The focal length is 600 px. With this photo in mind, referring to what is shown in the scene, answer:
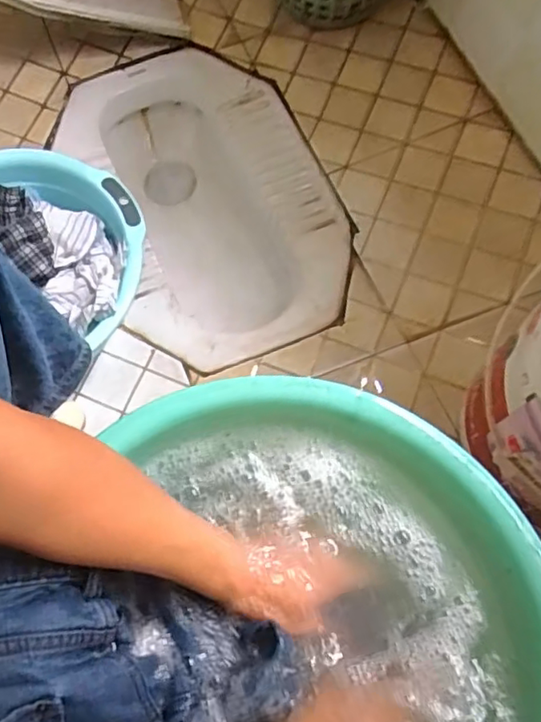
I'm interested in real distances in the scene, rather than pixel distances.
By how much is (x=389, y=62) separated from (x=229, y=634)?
99.3 centimetres

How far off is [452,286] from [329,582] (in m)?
0.590

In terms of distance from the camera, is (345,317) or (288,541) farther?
(345,317)

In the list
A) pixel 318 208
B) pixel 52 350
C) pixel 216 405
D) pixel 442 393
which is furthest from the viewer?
pixel 318 208

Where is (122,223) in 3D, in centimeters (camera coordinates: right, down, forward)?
(-19.9, -17.9, 77.7)

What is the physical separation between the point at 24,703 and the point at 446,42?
44.10 inches

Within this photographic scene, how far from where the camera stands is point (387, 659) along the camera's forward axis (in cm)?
40.3

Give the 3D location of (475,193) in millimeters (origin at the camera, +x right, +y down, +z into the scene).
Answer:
(299, -248, 977)

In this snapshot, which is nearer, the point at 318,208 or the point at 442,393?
the point at 442,393

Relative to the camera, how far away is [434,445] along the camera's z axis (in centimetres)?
42.1

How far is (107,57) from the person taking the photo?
1033 millimetres

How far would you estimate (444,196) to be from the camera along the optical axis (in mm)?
981

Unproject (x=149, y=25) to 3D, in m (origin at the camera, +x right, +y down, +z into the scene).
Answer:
(-0.207, -0.553, 1.003)

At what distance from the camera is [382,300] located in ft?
2.967

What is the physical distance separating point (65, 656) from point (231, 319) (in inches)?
25.89

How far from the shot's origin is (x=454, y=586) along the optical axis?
1.387 feet

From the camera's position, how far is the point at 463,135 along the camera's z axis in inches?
40.20

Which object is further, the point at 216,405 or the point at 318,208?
the point at 318,208

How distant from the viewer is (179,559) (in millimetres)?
361

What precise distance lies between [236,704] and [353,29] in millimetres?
1069

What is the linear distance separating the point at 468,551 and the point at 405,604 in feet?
0.185

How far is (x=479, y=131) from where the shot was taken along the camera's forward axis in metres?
1.027

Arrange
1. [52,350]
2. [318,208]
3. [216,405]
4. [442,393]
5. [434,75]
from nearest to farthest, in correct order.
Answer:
[216,405]
[52,350]
[442,393]
[318,208]
[434,75]
